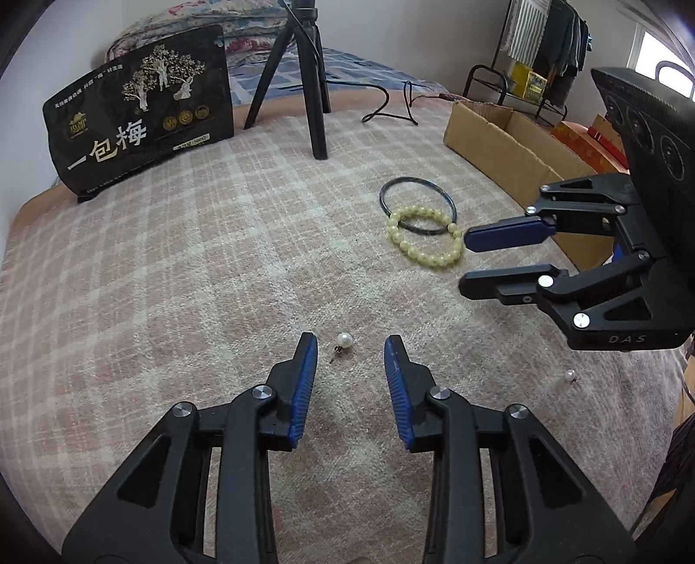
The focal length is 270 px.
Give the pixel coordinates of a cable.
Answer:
[388, 114]

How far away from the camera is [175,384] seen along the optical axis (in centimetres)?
11.5

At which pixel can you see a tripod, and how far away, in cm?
(304, 78), 22.3 cm

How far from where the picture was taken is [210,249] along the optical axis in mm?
173

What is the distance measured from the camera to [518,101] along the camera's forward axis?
1870 mm

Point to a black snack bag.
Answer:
(139, 113)

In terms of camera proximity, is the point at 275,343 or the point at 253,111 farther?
the point at 253,111

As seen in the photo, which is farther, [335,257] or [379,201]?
[379,201]

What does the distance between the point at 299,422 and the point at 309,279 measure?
0.103m

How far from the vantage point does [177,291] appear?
14.9 centimetres

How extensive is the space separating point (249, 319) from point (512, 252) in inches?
8.35

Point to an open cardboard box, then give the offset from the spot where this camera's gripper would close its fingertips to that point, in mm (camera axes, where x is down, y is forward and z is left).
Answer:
[504,139], offset (-179, 95, -169)

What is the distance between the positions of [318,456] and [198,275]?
132mm

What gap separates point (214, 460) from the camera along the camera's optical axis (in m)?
0.096

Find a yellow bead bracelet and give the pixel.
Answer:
[428,237]

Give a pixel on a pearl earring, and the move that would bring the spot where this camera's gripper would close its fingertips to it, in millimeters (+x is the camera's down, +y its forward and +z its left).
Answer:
(343,339), offset (1, 12, 2)

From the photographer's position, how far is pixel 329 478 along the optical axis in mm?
100

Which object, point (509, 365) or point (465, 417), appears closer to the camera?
point (465, 417)

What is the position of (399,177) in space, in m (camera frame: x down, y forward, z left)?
(-0.093, 0.245, -0.051)

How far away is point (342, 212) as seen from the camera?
0.679 feet

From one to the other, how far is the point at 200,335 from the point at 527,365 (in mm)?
207

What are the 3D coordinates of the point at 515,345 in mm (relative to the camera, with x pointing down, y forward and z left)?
(49, 150, -113)

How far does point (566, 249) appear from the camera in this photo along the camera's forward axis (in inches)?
8.24
